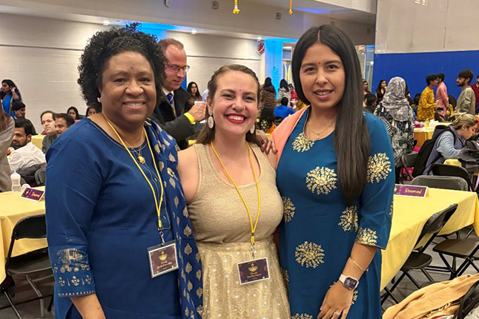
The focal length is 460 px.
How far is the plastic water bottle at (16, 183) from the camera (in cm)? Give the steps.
Endpoints: (15, 172), (16, 192)
Actual size ≈ 17.2 cm
Size in pixels = √((16 - 15)² + (192 - 172)²) = 20 px
Distance = focal length · actual size / size in pixels = 460 · 17.2 / 20 = 395.6 cm
